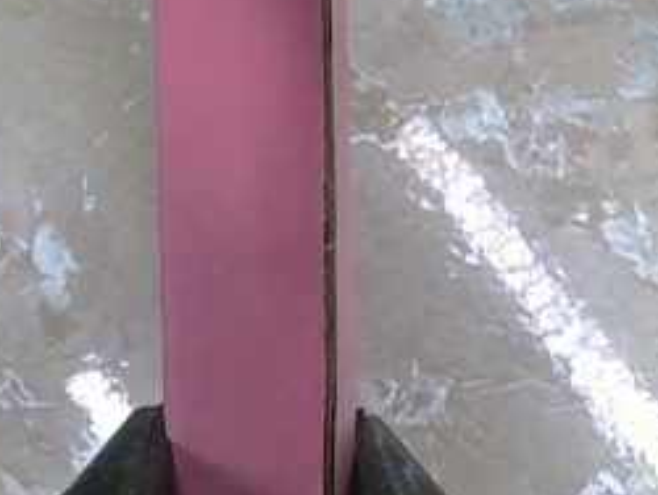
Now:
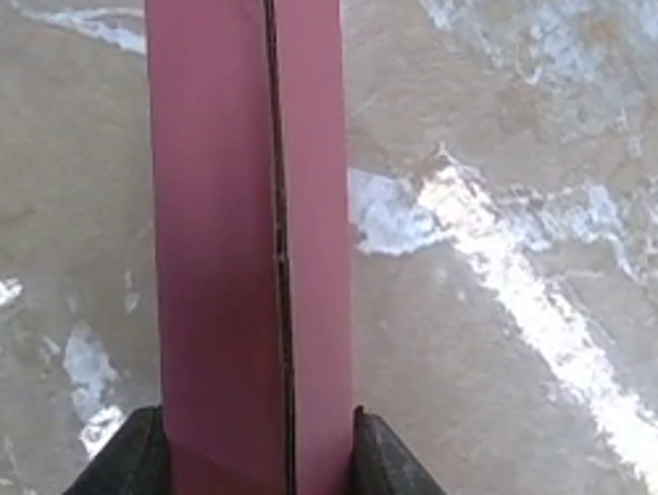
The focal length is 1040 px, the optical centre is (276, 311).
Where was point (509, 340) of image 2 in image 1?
[414, 228]
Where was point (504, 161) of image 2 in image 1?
[407, 73]
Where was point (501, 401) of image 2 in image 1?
[408, 280]
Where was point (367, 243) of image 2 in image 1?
hidden
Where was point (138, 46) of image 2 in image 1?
out of view
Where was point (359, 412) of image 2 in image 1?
on the gripper
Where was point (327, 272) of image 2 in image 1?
moved
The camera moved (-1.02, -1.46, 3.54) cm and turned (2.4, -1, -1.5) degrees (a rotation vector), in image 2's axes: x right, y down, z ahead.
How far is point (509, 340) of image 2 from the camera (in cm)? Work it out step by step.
Match in image 1: (414, 228)
Lens distortion: small
Corrected for the turn = (414, 228) rotated by (-2.4, 1, 1.5) degrees = (434, 275)
Shift in x = 434 - 509 = -75 px
Pixels from centre = 434 - 276 = 158 px
Depth = (focal length * move right - pixels from centre * move ahead) / shift = (1040 * (-1.02) - 158 * 3.54) / (-75) = (-1060.8 - 559.32) / (-75) = -1620.12 / (-75) = 21.6 cm
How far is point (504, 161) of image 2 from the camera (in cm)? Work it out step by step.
Match in image 1: (407, 73)
Lens distortion: small
Corrected for the turn = (407, 73) rotated by (-2.4, 1, 1.5) degrees = (430, 122)
Shift in x = 430 - 504 = -74 px
Pixels from centre = 430 - 276 = 154 px
Depth = (focal length * move right - pixels from centre * move ahead) / shift = (1040 * (-1.02) - 154 * 3.54) / (-74) = (-1060.8 - 545.16) / (-74) = -1605.96 / (-74) = 21.7 cm
